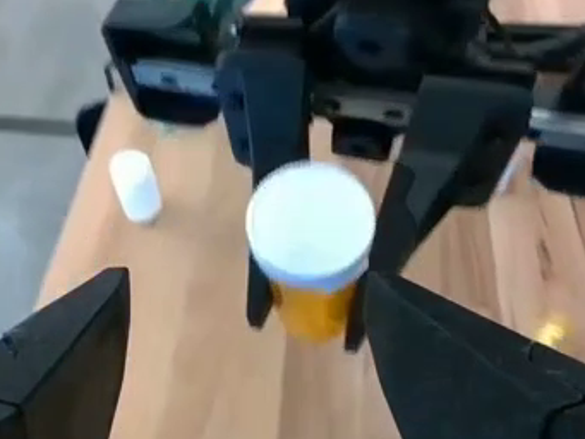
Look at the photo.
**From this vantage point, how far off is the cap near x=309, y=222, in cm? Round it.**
approximately 12 cm

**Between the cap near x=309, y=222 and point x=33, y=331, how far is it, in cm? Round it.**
approximately 6 cm

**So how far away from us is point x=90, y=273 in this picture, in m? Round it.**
approximately 0.43 m

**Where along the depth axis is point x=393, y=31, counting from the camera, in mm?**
approximately 176 mm

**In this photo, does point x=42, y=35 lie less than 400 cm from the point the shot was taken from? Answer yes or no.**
yes

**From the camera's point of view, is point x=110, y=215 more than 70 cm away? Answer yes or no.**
no

